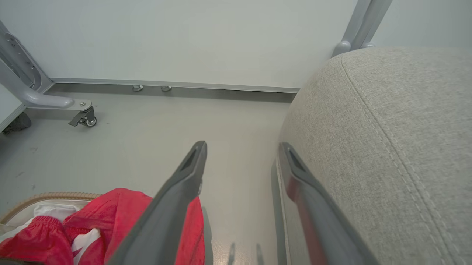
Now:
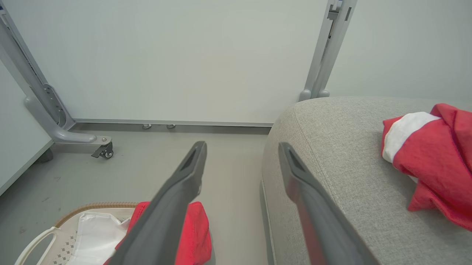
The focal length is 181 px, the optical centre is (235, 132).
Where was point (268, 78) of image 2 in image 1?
[294, 22]
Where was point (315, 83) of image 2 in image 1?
[357, 33]
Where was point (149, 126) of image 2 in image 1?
[141, 87]
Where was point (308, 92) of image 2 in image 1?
[347, 44]
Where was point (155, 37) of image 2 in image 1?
out of view
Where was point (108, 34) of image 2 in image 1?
out of view
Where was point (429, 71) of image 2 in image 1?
out of view
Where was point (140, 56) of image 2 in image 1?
out of view
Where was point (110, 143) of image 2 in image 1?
[90, 109]
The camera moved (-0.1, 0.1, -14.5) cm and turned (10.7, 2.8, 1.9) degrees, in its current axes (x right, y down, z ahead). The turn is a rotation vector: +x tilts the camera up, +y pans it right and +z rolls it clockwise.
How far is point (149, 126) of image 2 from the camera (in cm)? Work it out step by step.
In image 1: (141, 87)
Lens distortion: small
With the camera's turn undone = (141, 87) rotated by (-10.7, -2.8, -1.9) degrees = (131, 124)
Disparity in x = 131 - 149 = -18 px
Pixels from centre = 131 - 235 = -104 px
Depth = (focal length * move right - pixels from centre * move ahead) / disparity = (181 * (-0.1) - (-104) * (-14.5)) / (-18) = (-18.1 - 1508) / (-18) = -1526.1 / (-18) = 84.8 cm
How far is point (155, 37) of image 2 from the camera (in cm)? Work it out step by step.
In image 1: out of view, so can't triangulate
Depth ~ 55.0 cm
